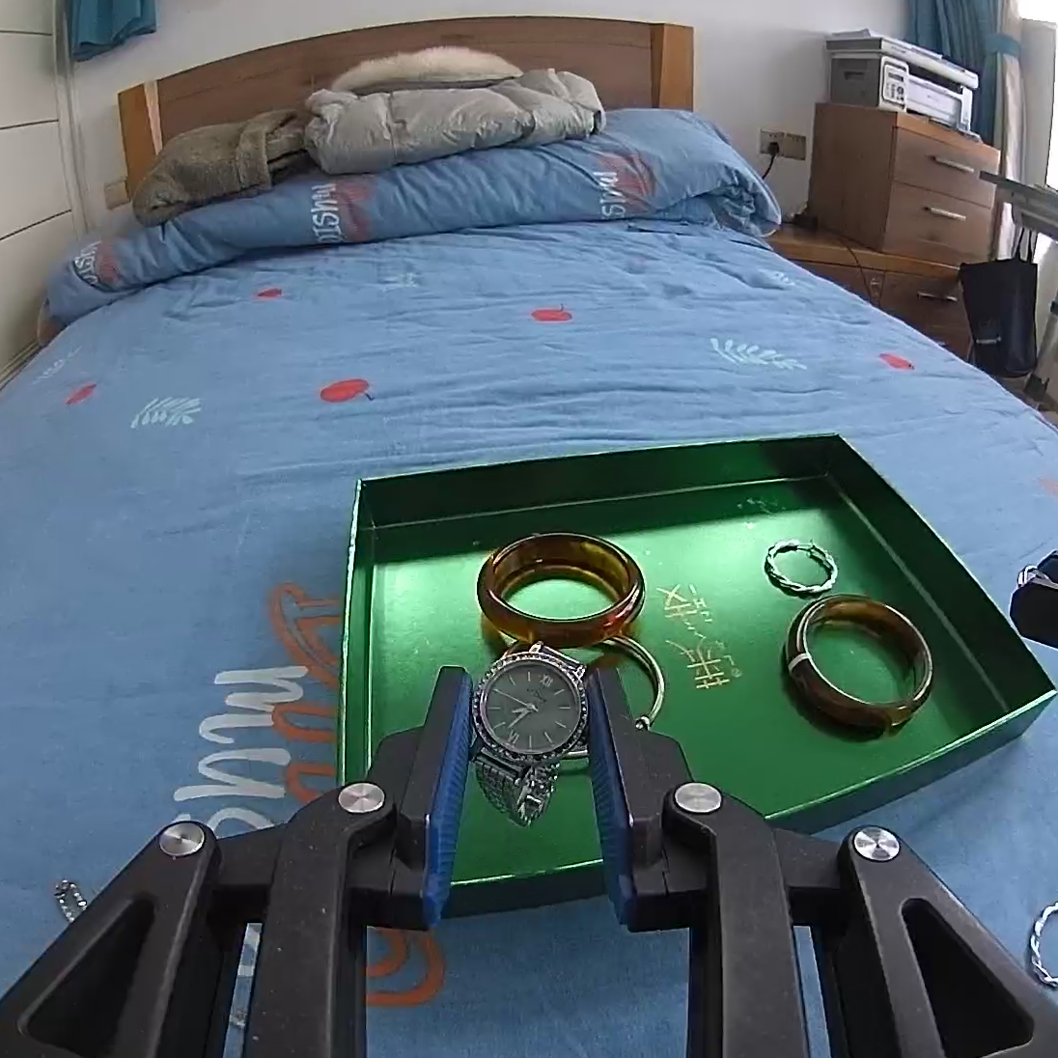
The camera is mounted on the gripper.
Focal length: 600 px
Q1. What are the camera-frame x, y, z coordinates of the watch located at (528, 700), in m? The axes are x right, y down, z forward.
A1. [0.000, 0.033, 0.112]

